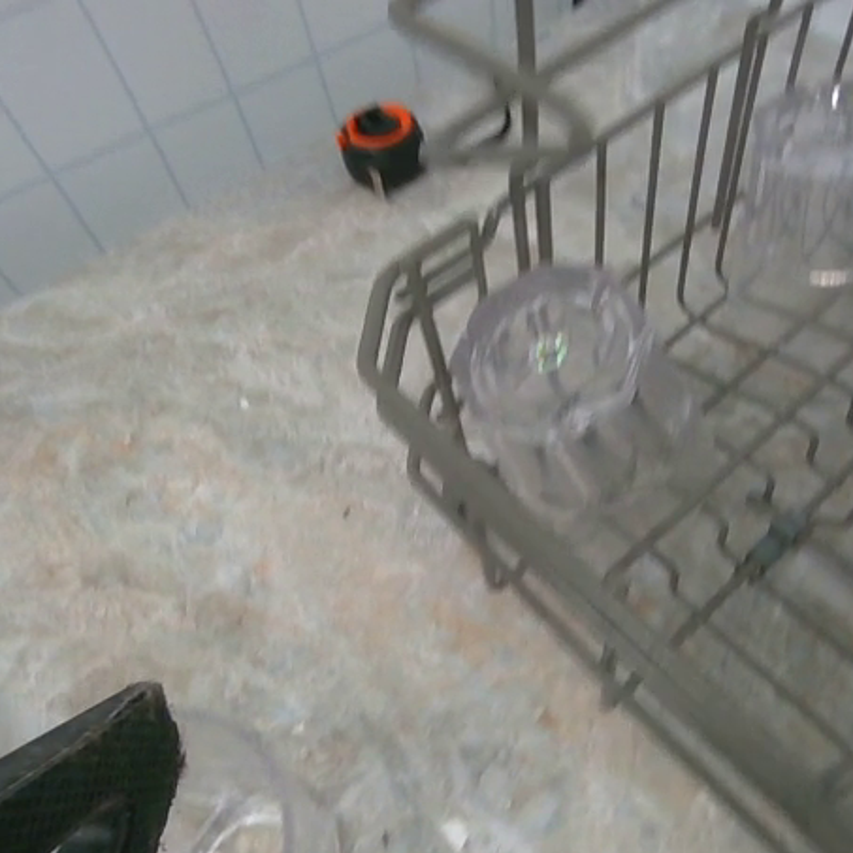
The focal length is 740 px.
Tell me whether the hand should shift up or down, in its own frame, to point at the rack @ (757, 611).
Down.
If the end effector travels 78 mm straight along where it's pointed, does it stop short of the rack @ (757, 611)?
Yes.
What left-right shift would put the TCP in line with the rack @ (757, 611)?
Right 10.1 cm.
